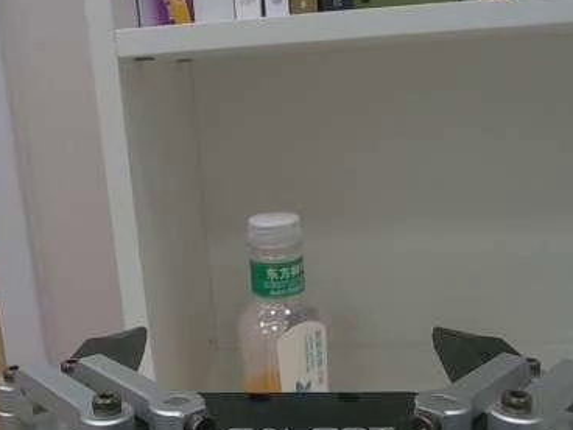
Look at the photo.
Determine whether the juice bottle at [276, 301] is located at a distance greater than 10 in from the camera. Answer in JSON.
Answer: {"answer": true}
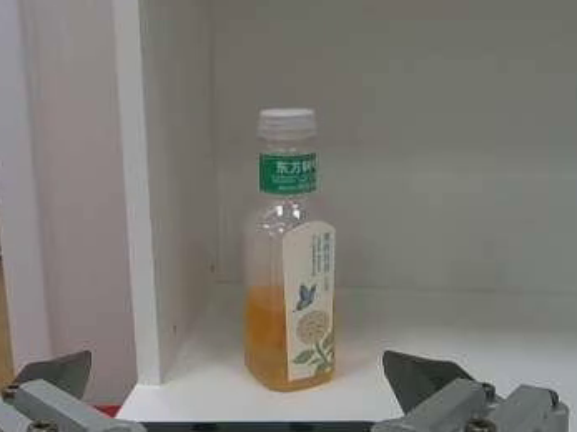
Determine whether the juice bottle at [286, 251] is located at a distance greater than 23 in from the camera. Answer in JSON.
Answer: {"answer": false}
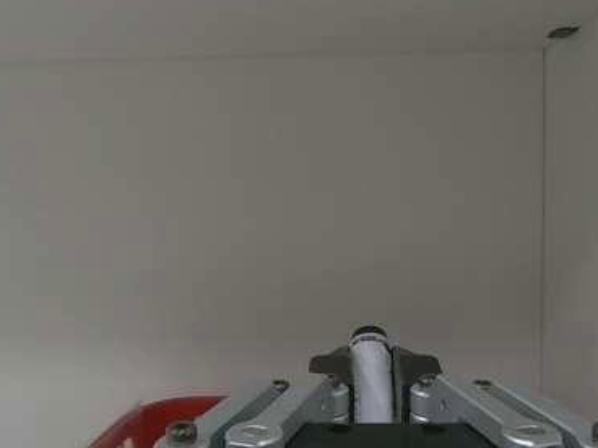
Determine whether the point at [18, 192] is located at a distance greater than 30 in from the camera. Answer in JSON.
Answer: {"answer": false}
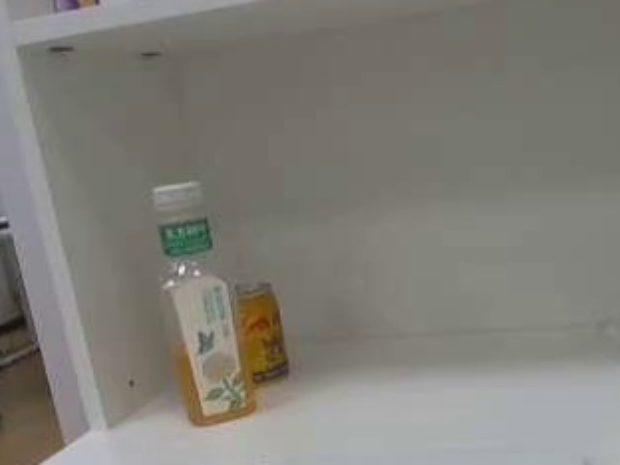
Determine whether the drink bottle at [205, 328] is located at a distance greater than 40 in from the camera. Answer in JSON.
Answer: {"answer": false}
